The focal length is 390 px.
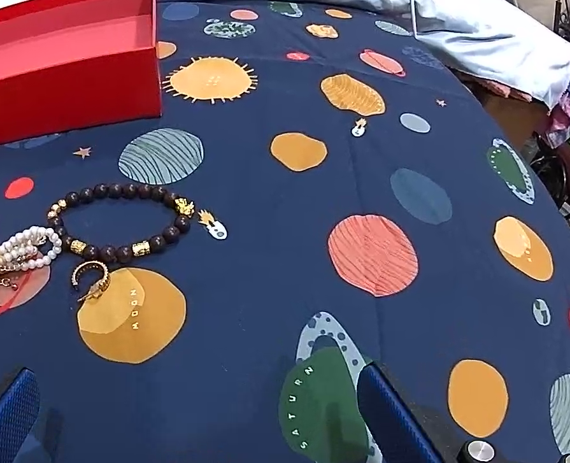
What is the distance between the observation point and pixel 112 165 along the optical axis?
0.209 meters

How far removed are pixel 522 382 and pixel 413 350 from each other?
2.49 inches

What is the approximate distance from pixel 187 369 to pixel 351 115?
0.204 metres

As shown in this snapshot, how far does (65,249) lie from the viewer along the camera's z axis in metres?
0.167

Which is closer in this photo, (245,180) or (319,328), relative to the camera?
(319,328)

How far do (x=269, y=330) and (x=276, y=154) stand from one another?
0.111 m

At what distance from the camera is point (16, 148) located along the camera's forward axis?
0.690 feet

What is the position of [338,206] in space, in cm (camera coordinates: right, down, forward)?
(2.8, -1.3, 20.7)

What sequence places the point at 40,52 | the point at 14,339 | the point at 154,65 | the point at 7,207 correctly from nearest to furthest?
the point at 14,339 → the point at 7,207 → the point at 154,65 → the point at 40,52

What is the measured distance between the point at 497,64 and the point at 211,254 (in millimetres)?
566

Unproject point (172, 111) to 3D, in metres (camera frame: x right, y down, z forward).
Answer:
(-0.072, -0.081, 0.247)

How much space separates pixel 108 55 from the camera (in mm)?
194

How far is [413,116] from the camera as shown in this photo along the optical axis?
0.934 feet

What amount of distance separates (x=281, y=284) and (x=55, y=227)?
0.114 m

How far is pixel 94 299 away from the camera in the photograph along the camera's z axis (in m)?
0.153

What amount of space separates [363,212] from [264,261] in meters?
0.063

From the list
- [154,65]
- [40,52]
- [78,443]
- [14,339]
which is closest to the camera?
[78,443]

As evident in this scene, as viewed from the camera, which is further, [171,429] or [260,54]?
[260,54]

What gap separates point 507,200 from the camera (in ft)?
0.776

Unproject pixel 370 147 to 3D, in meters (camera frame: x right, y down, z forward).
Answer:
(0.056, -0.054, 0.247)

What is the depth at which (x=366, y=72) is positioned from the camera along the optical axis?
1.061 feet

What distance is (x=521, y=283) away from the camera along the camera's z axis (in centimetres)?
19.1

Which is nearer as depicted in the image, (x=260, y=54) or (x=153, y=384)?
(x=153, y=384)
